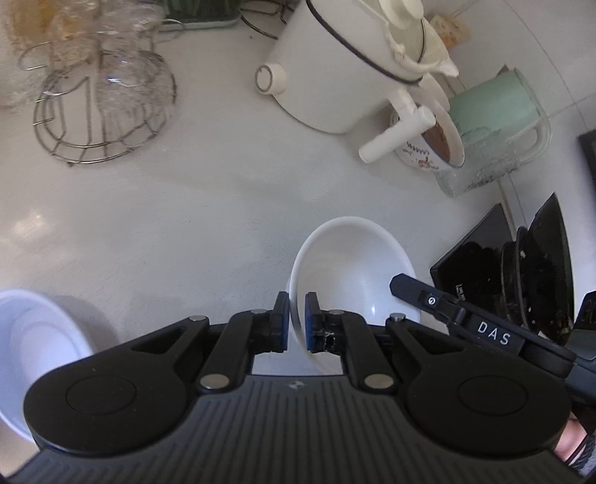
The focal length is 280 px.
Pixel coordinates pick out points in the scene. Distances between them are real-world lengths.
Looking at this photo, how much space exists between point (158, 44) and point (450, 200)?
0.545 metres

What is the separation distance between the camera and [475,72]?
614mm

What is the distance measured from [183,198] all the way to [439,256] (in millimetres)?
379

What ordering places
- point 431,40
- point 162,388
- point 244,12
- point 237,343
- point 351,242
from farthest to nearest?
point 244,12, point 431,40, point 351,242, point 237,343, point 162,388

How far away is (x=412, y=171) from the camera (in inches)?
16.92

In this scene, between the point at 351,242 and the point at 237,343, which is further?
the point at 351,242

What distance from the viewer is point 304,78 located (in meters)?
0.272

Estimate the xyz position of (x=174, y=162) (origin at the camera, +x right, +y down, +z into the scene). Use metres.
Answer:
(-0.121, -0.070, 0.248)

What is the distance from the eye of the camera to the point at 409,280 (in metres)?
0.185

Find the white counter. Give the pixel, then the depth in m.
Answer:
[168, 209], 0.235 m

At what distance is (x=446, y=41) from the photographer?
600mm

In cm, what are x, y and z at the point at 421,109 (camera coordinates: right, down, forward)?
(12.9, -13.1, 25.3)

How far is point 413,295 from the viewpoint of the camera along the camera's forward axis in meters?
0.180

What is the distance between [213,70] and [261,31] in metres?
0.141

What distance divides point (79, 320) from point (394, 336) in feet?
0.768

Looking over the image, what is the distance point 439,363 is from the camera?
0.063m

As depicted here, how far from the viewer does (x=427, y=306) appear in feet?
0.553

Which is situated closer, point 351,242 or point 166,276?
point 351,242
